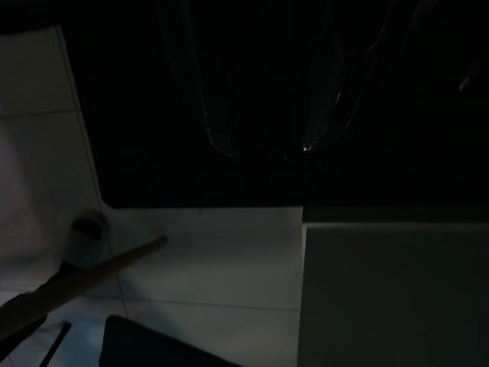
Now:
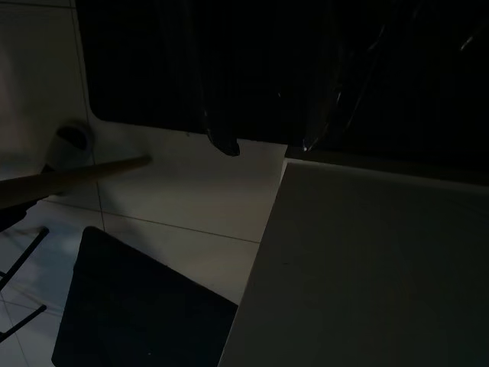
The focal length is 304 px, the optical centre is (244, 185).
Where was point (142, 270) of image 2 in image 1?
[171, 354]
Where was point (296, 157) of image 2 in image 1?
[313, 219]
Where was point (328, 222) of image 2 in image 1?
[365, 299]
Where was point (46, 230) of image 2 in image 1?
[69, 325]
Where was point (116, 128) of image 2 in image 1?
[129, 214]
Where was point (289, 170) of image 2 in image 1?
[311, 235]
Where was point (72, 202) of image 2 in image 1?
[93, 292]
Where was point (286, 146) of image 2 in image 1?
[301, 209]
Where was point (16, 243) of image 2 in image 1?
[40, 342]
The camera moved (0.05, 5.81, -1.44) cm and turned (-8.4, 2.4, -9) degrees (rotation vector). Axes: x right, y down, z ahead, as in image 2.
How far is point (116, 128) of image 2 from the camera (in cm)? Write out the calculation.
Match in image 1: (129, 214)
Lens distortion: small
Without the rotation = (129, 214) rotated by (8.4, -2.4, 9) degrees = (114, 150)
Shift in y = 150 − 128 = 22 px
Pixels from centre = 150 − 185 = -35 px
Depth = (focal length × move down − pixels from centre × move ahead) ÷ shift = (304 × 5.81 − (-35) × (-1.44)) ÷ 22 = (1766.24 − 50.4) ÷ 22 = 1715.84 ÷ 22 = 78.0 cm
